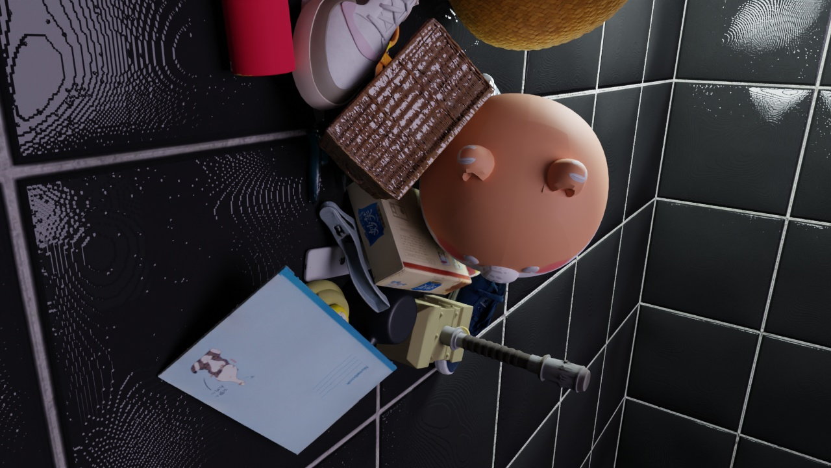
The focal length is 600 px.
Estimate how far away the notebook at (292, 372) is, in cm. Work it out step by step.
Edges: (160, 378), (395, 367)
True size across the view ~ 28.6 cm
Apparent size = sqrt((395 - 160)**2 + (378 - 367)**2) = 235 px
Distance = focal length * true size / apparent size = 600 * 28.6 / 235 = 73.0 cm
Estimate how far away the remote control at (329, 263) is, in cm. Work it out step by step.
Edges: (304, 263), (347, 263)
True size across the view ~ 6.2 cm
Apparent size = 347 - 304 = 43 px
Distance = focal length * true size / apparent size = 600 * 6.2 / 43 = 86.5 cm
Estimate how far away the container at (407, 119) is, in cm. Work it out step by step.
Edges: (466, 54), (349, 178)
True size across the view ~ 20.8 cm
Apparent size = sqrt((466 - 349)**2 + (178 - 54)**2) = 170 px
Distance = focal length * true size / apparent size = 600 * 20.8 / 170 = 73.4 cm
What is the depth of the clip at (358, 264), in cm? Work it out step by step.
Edges: (327, 201), (383, 311)
True size across the view ~ 17.8 cm
Apparent size = sqrt((383 - 327)**2 + (311 - 201)**2) = 123 px
Distance = focal length * true size / apparent size = 600 * 17.8 / 123 = 86.8 cm
